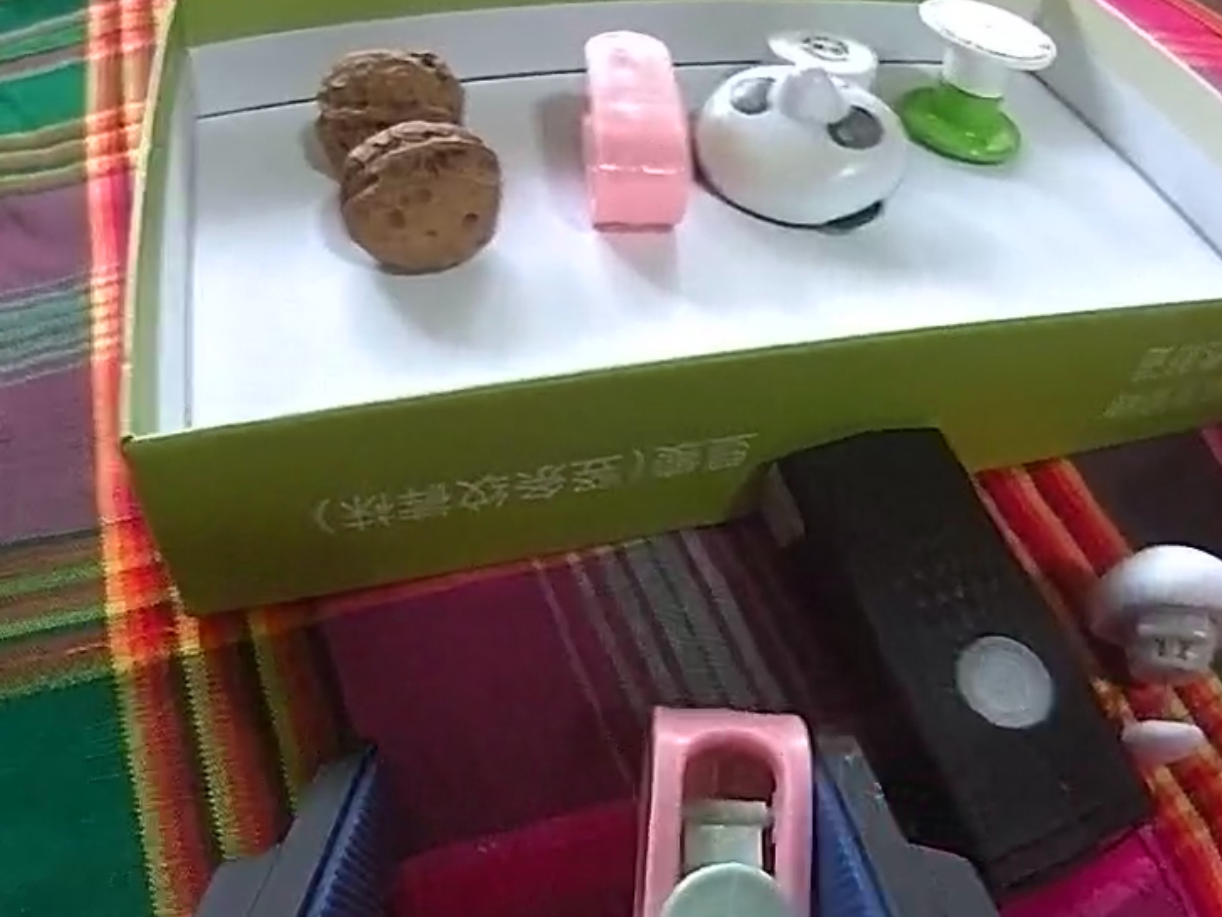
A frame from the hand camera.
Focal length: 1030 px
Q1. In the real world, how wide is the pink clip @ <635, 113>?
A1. 20 millimeters

